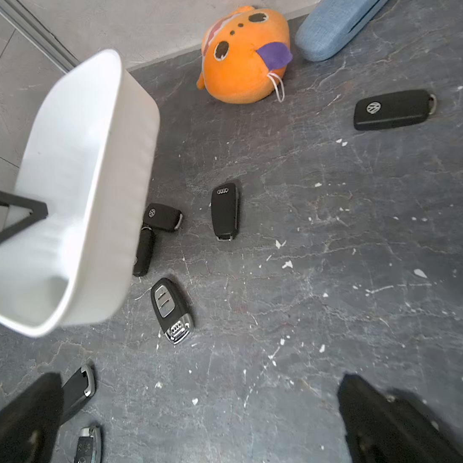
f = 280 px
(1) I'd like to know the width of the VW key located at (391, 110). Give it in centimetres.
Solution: 3.5
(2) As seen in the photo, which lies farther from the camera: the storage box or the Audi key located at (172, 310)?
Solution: Audi key
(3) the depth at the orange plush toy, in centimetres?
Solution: 33.1
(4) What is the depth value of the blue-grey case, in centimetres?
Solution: 33.6
